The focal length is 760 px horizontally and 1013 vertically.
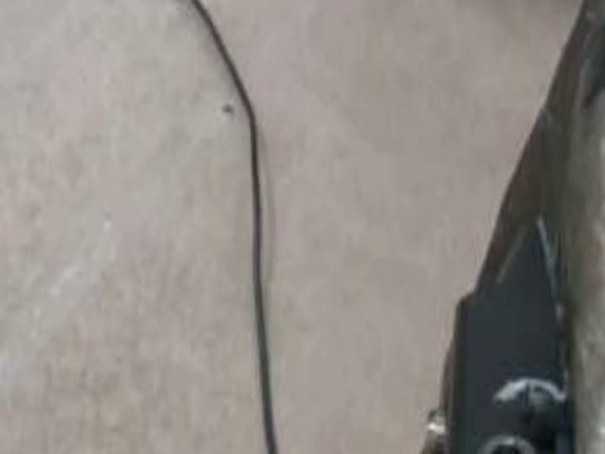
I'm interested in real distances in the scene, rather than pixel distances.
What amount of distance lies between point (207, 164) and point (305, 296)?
16.0cm

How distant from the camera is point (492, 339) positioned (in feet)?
0.371

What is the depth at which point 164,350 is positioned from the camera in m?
0.636

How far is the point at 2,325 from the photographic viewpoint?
2.274ft

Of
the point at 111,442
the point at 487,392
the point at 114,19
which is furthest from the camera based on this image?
the point at 114,19

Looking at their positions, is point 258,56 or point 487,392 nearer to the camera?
point 487,392

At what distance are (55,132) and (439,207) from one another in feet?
1.281

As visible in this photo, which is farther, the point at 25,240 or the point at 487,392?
the point at 25,240

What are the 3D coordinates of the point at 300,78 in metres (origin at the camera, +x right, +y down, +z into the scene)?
(0.004, -0.108, 0.762)

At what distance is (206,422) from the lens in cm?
59.1

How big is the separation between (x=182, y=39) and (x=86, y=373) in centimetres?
30.5

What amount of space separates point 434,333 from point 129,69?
0.413 metres

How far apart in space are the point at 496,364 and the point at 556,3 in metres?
0.677

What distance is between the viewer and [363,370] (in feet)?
1.886

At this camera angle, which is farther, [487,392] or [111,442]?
[111,442]

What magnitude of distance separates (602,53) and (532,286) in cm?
3.1

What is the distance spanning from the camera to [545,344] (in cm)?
11.0

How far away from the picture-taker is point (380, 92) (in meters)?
0.723

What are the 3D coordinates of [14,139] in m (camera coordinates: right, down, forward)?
(-0.268, -0.062, 0.819)

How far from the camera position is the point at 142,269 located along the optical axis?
68.6cm

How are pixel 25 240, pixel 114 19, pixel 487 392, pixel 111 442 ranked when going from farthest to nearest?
1. pixel 114 19
2. pixel 25 240
3. pixel 111 442
4. pixel 487 392

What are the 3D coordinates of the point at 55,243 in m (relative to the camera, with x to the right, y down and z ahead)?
(-0.207, 0.012, 0.728)

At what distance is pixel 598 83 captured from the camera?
0.379ft
